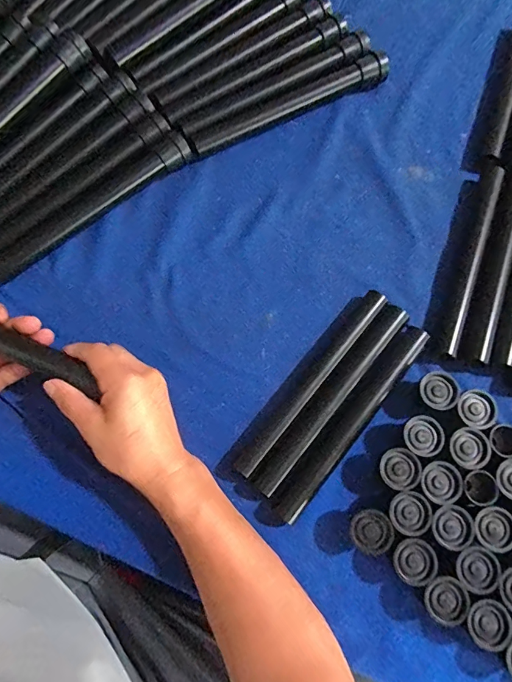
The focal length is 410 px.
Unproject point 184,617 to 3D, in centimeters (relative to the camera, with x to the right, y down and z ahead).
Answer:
(-7.9, 30.6, 45.1)

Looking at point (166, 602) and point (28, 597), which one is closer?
point (28, 597)

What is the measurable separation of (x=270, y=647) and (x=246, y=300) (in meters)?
0.298

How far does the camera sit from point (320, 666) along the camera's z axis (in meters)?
0.282

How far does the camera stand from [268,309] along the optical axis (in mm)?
430

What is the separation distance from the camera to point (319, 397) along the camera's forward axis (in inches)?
15.26

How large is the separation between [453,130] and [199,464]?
46.8 cm

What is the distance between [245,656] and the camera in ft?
0.975

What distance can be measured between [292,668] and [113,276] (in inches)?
14.84

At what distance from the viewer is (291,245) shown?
44.5 cm

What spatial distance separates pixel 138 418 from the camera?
32.0 centimetres

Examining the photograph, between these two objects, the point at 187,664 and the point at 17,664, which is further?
the point at 187,664

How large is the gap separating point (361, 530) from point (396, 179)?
0.370 meters

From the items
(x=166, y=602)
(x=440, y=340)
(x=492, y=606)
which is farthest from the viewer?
(x=166, y=602)

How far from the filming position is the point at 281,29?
492 mm

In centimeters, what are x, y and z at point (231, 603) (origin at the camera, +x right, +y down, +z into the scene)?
(-1.8, 19.7, 30.5)

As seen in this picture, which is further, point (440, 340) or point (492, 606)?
point (440, 340)

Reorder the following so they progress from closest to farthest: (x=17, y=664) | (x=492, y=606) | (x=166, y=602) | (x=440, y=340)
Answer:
1. (x=17, y=664)
2. (x=492, y=606)
3. (x=440, y=340)
4. (x=166, y=602)

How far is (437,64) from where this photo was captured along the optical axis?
50.2 cm

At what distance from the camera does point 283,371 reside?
0.414 m

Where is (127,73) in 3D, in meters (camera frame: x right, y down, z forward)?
(-0.149, -0.309, 0.471)

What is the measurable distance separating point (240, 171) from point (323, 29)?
20.4 centimetres

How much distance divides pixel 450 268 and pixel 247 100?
0.980 ft
